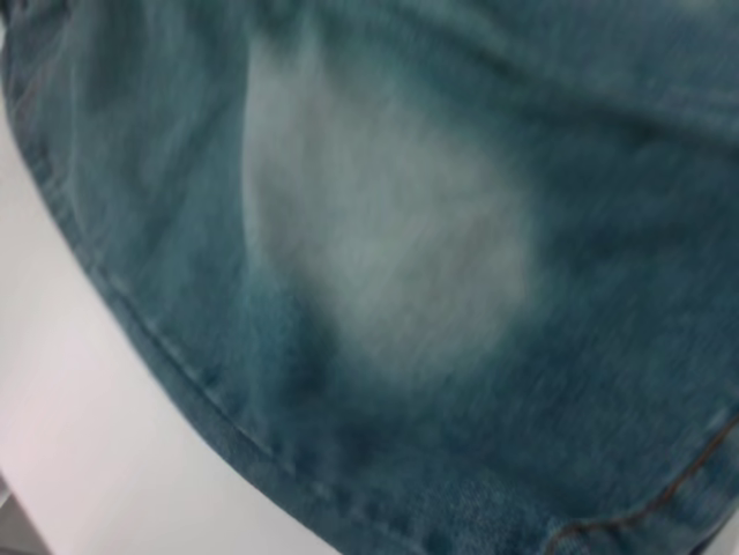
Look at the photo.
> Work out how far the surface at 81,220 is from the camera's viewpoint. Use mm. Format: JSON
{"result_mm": 355}
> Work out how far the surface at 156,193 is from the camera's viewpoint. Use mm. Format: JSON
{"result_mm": 332}
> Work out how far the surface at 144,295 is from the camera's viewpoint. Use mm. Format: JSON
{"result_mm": 321}
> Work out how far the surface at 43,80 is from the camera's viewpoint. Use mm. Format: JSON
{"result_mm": 413}
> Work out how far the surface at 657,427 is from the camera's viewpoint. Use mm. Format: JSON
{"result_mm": 209}
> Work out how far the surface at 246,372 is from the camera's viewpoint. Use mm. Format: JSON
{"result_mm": 281}
